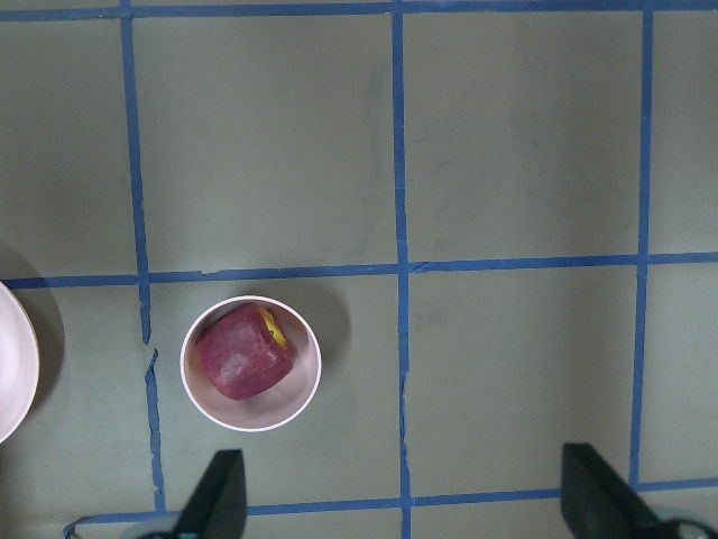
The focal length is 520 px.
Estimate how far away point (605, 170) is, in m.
0.495
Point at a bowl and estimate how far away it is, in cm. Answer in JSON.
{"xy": [267, 410], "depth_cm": 47.7}
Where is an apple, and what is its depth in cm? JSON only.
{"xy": [245, 350], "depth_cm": 45.5}
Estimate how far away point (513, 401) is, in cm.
51.8
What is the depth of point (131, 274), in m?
0.484
